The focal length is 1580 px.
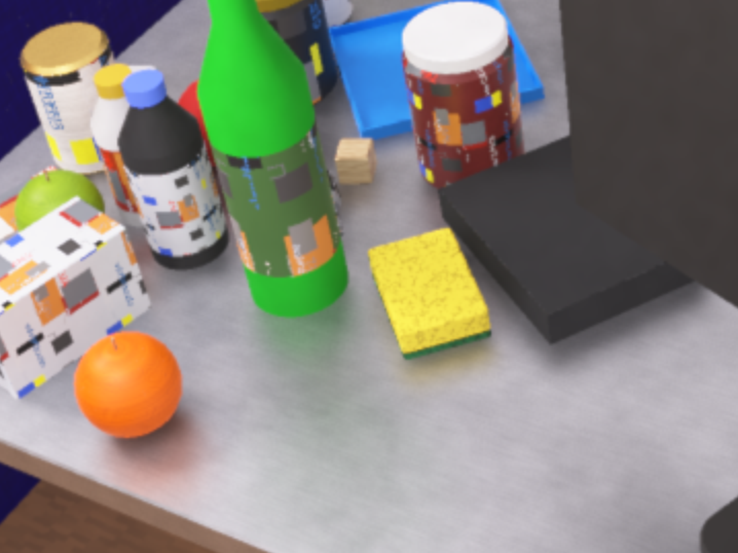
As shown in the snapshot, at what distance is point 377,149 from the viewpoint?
1.314 m

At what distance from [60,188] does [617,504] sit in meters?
0.509

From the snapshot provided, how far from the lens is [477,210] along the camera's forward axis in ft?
3.889

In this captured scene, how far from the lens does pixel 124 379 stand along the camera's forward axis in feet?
3.474

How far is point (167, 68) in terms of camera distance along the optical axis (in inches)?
57.35

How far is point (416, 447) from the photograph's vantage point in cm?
105.7

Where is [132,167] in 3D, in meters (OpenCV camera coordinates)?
(-0.176, -0.081, 1.176)

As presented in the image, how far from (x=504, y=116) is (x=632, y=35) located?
32.5 centimetres

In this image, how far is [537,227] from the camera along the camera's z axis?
1.161 meters

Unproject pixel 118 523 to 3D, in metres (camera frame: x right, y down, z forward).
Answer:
(-0.302, 0.297, 1.894)

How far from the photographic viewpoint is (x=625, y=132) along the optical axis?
93.9cm

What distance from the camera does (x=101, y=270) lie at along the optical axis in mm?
1154
